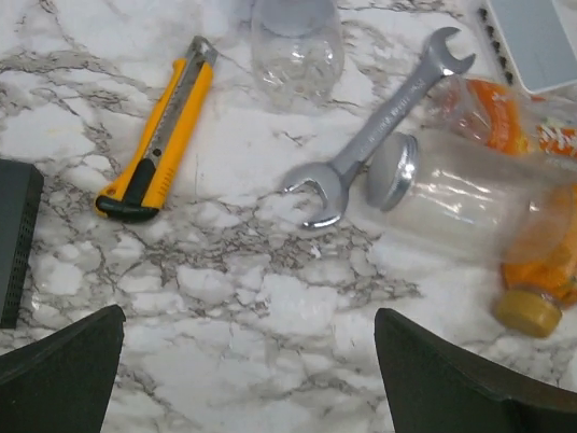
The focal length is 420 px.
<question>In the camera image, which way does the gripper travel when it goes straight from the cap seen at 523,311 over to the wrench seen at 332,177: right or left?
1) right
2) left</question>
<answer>2</answer>
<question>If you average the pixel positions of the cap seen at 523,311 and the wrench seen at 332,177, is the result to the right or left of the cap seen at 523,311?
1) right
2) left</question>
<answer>2</answer>
